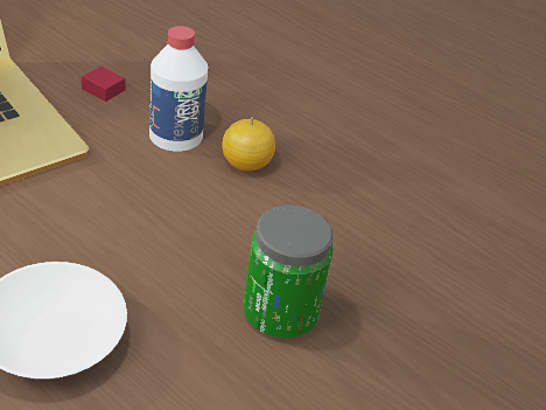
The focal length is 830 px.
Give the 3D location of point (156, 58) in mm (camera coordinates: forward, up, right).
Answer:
(940, 167, -133)

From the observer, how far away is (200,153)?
0.993m

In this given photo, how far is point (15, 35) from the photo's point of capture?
3.771 ft

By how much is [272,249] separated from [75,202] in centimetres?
28.2

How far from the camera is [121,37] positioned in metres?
1.176

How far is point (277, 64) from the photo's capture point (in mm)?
1166

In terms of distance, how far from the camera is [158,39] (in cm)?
118.4

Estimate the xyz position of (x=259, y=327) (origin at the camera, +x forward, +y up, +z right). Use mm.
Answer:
(787, -115, -13)

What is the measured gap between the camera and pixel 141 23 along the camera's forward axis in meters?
1.212

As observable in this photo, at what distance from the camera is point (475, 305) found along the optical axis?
0.857m

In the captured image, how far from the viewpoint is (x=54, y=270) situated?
79.3 centimetres
